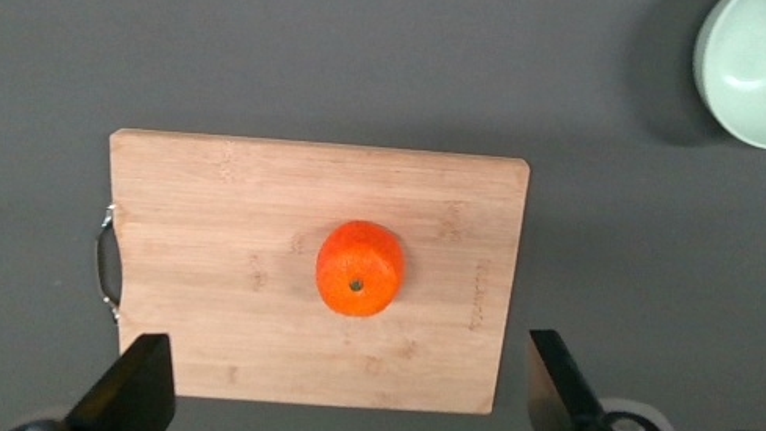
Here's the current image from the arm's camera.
width (the cutting board at (223,220)) = 32.7 cm.
the cutting board at (223,220) → the orange at (359,264) length = 12.6 cm.
the orange at (359,264) measured width = 6.5 cm.
